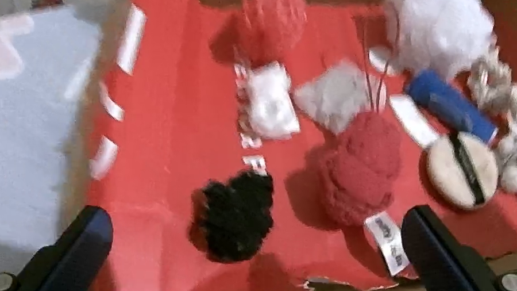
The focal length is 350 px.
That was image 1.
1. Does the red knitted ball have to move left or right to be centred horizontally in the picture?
left
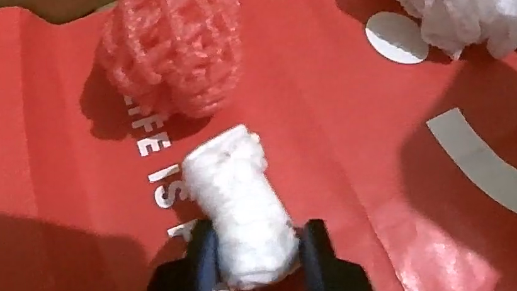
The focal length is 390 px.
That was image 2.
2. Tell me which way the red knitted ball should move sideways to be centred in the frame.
right
